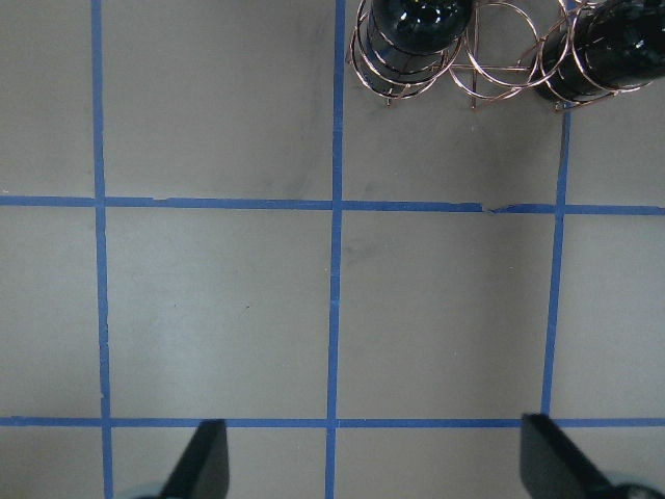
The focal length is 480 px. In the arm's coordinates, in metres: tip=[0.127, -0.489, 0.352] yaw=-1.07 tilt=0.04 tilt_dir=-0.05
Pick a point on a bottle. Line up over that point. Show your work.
Bottle: pixel (619, 38)
Going straight down, the gripper lands at: (339, 286)
Offset right in the picture ≈ 0.210 m
Offset up in the picture ≈ 0.203 m
Picture right, in the arm's axes = (cos(yaw), sin(yaw)) = (cos(-1.07), sin(-1.07)) = (0.480, -0.877)
Picture up, in the arm's axes = (-sin(yaw), cos(yaw)) = (0.877, 0.480)
Move = offset right * picture right + offset up * picture up = 0.210 * (0.480, -0.877) + 0.203 * (0.877, 0.480) = (0.279, -0.087) m
Goal = tip + move = (0.127, -0.489) + (0.279, -0.087) = (0.406, -0.576) m
Length of the move = sqrt(0.279^2 + (-0.087)^2) = 0.292 m
Already lined up (within 0.02 m)? 0.292 >= 0.02, so no
